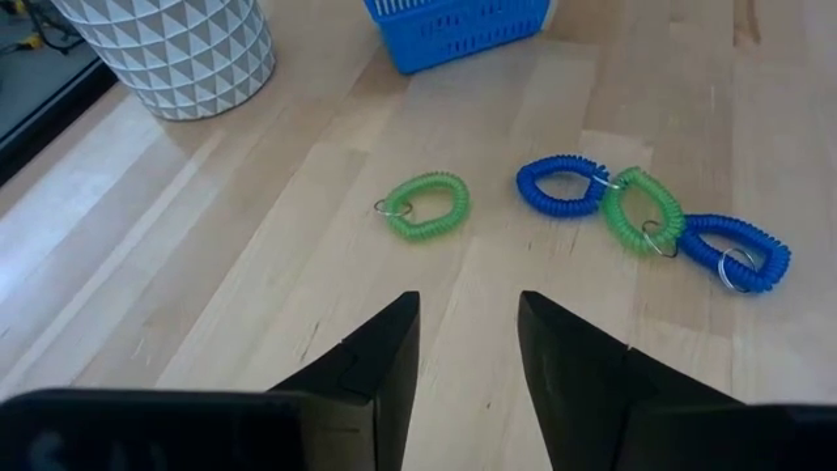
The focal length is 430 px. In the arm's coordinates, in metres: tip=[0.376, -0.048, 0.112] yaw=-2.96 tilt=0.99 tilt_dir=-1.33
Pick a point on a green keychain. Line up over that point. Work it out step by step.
Green keychain: pixel (425, 207)
Spot straight below the gripper: (463, 423)
Gap right in the picture ≈ -0.017 m
Gap up in the picture ≈ 0.132 m
Picture right, in the arm's axes = (cos(yaw), sin(yaw)) = (cos(-2.96), sin(-2.96)) = (-0.984, -0.181)
Picture up, in the arm's axes = (-sin(yaw), cos(yaw)) = (0.181, -0.984)
Move = gap right × picture right + gap up × picture up = -0.017 × (-0.984, -0.181) + 0.132 × (0.181, -0.984) = (0.041, -0.127) m
Target = tip + move = (0.376, -0.048) + (0.041, -0.127) = (0.417, -0.175) m
Length of the move = √(0.041² + (-0.127)²) = 0.133 m
Lined up before the move (within 0.02 m)? 0.133 ≥ 0.02, so no
